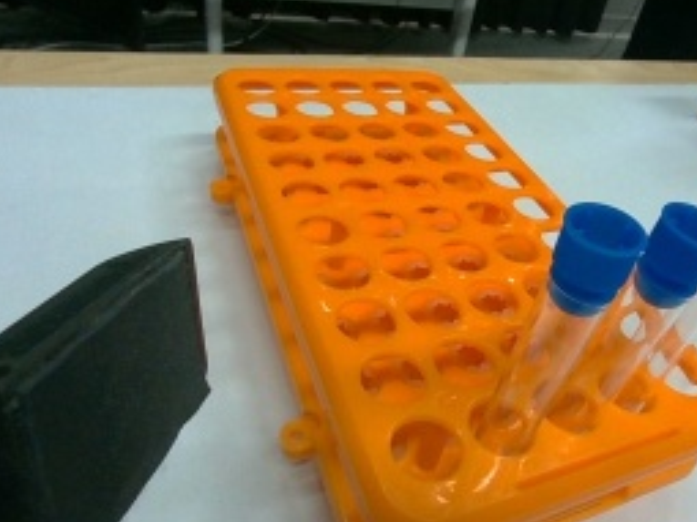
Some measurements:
**Question:** Give me the depth of the spot at pixel 362,50. A rough figure will do.
**Answer:** Roughly 2061 mm

**Question:** What distance separates the spot at pixel 455,200 from the spot at pixel 261,28? A rough figure will do.
**Answer:** Roughly 1976 mm

**Question:** Given the spot at pixel 1,118 and the spot at pixel 261,28, return the one closer to the camera.
**Answer:** The spot at pixel 1,118

**Question:** The spot at pixel 132,47 nearer to the lens than the spot at pixel 97,162? True or false?
**Answer:** False

**Question:** Which one is closer up, the spot at pixel 455,200 or the spot at pixel 12,214?
**Answer:** The spot at pixel 455,200

**Question:** I want to know how far the spot at pixel 97,162 is from the spot at pixel 12,214. A rough figure will do.
**Answer:** Roughly 50 mm

